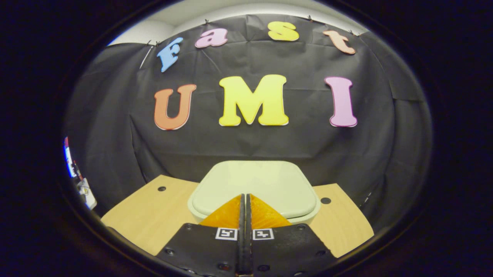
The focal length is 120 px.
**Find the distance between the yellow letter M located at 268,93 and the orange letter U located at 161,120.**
Approximately 648mm

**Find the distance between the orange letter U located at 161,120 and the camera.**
Approximately 611mm

